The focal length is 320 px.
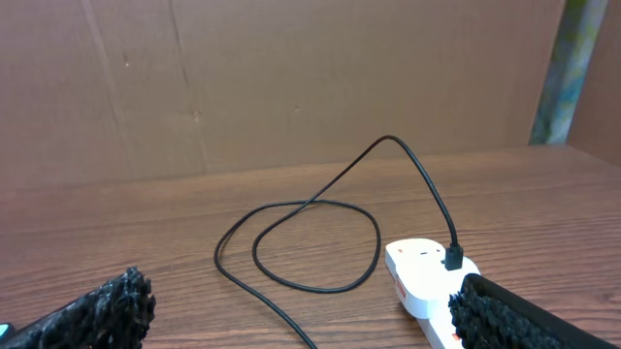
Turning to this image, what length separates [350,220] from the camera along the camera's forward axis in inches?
17.61

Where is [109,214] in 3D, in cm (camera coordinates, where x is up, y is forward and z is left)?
(-6.9, 51.7, 32.9)

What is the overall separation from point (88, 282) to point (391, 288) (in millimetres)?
353

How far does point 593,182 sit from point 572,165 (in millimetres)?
65

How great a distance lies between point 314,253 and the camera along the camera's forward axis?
1.279ft

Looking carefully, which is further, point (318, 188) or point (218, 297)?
point (318, 188)

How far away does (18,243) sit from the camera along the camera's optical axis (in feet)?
1.51

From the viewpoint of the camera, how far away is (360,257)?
37.8cm

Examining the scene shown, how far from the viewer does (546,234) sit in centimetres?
38.8

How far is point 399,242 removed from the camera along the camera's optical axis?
35.6 cm

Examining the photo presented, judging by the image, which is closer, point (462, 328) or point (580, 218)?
point (462, 328)

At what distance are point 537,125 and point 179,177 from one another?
2.404ft

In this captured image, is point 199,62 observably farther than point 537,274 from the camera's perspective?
Yes

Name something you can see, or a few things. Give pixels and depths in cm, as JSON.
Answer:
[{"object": "strip", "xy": [417, 276], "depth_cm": 27.0}]

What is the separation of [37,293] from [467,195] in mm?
586

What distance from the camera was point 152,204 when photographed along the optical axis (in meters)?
0.54

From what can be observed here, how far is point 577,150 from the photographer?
1.961 ft

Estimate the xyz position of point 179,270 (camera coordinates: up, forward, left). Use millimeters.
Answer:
(-119, 380, 156)
